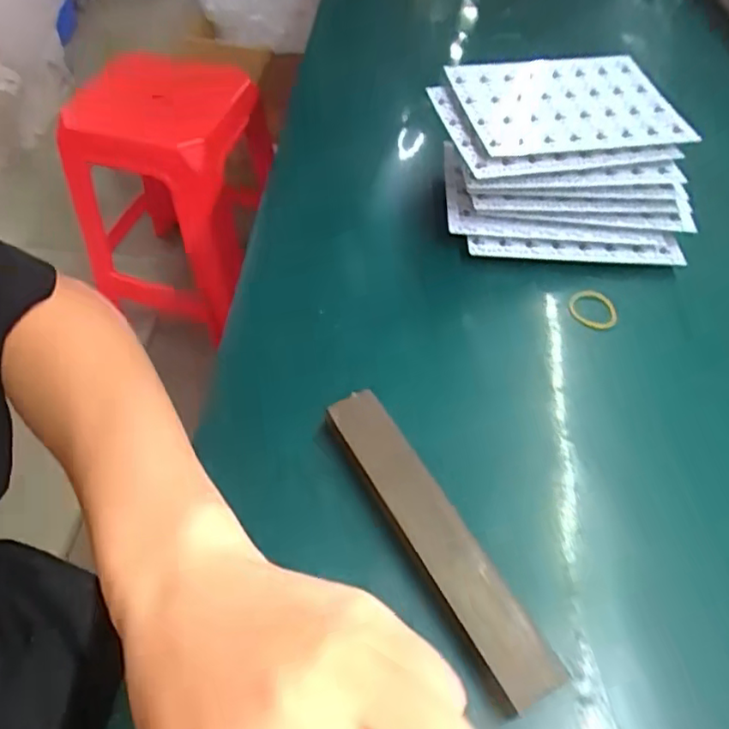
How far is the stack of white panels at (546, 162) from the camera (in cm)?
49.5
